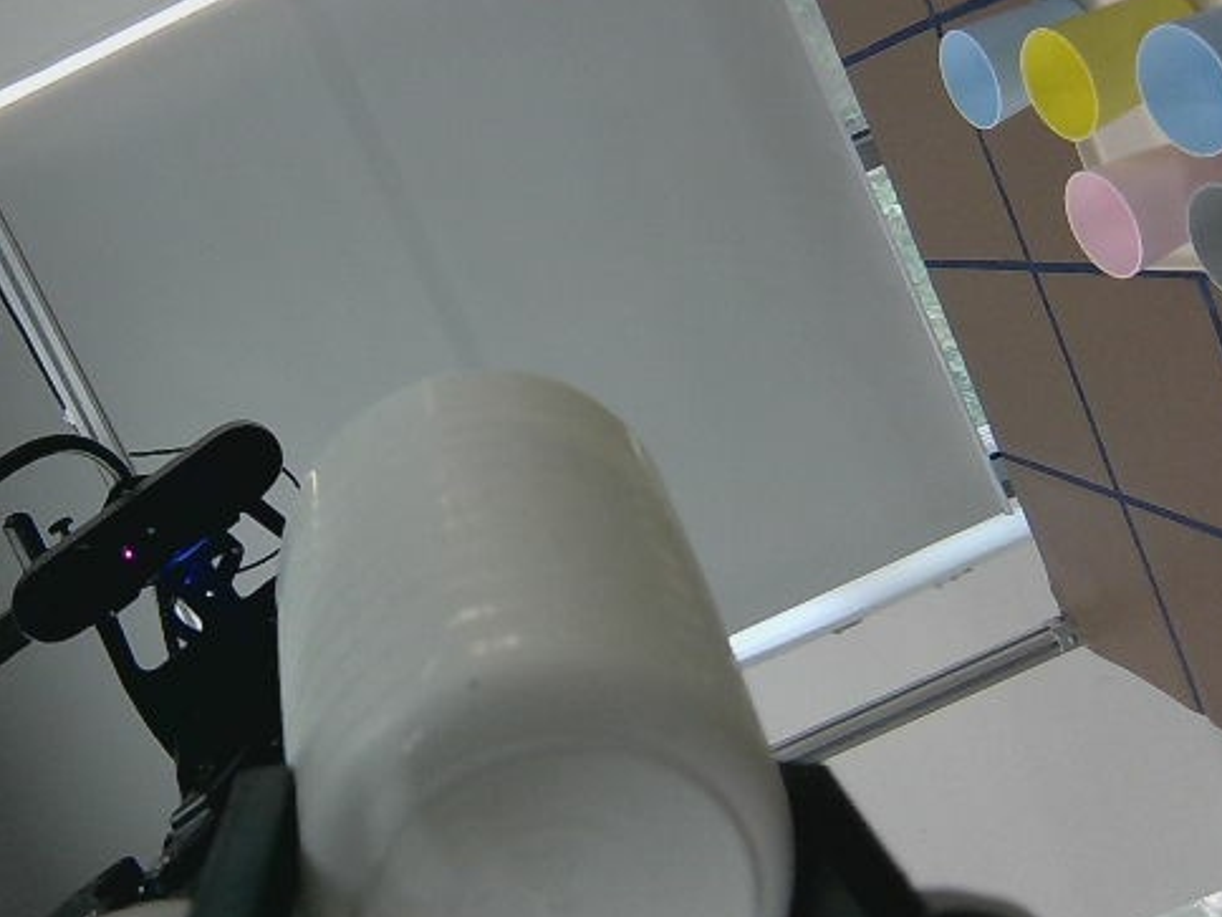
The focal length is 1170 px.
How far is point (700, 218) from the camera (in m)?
2.285
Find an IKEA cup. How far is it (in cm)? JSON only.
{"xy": [1079, 66], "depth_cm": 71.5}
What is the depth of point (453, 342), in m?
2.322
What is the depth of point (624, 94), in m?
2.251
